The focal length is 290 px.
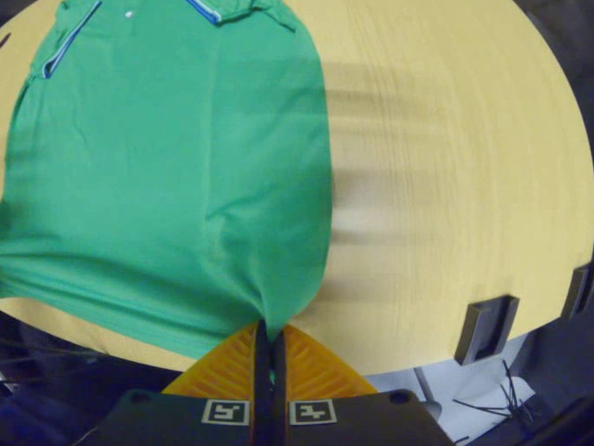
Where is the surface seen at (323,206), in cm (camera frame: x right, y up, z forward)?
(2.0, 1.4, 20.9)

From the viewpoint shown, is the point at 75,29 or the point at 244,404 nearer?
the point at 244,404

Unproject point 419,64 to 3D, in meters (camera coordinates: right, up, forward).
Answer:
(0.119, 0.162, 0.200)

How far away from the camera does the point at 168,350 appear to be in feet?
0.732

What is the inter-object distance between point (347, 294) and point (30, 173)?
370 millimetres

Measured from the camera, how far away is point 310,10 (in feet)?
0.649

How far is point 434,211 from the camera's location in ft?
0.686

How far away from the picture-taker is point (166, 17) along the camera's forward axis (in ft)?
0.644

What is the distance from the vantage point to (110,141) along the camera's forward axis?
20.5 cm

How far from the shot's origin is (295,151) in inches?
8.15

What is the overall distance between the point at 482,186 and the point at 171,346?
0.328m

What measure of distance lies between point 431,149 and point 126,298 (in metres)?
0.303

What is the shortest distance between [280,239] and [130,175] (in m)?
0.144

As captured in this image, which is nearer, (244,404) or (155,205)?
(244,404)

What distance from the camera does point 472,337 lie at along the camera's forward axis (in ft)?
0.652

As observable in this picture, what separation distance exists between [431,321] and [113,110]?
37.1 cm

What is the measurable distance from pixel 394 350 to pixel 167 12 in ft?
1.496

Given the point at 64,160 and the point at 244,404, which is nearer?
the point at 244,404

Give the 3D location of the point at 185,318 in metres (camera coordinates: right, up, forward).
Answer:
(-0.091, -0.093, 0.209)

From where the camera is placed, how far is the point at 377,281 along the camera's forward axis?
8.42 inches

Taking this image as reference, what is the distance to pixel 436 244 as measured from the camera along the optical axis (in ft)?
0.692
